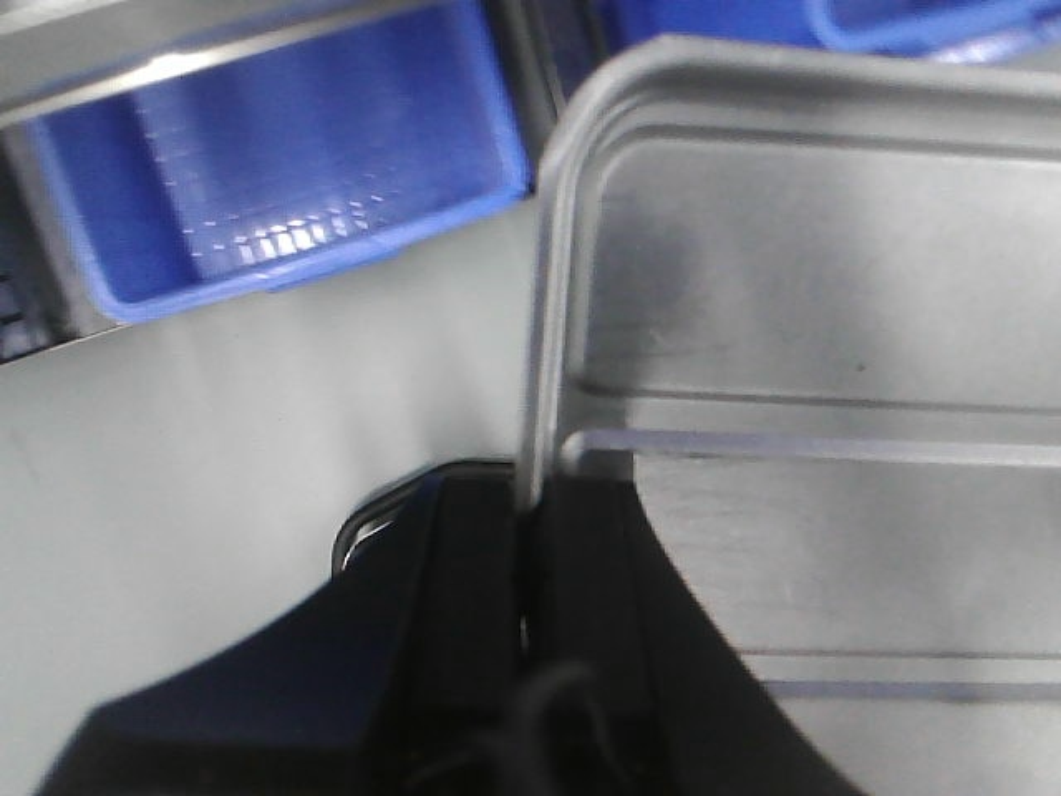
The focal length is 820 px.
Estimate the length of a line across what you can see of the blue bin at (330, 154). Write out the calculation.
True size ≈ 34.3 cm
Edge pixels: (68, 230), (507, 103)
Apparent size = √((507 − 68)² + (230 − 103)²) = 457 px
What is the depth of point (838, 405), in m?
0.14
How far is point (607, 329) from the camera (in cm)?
13.4
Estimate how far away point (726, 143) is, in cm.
13.0
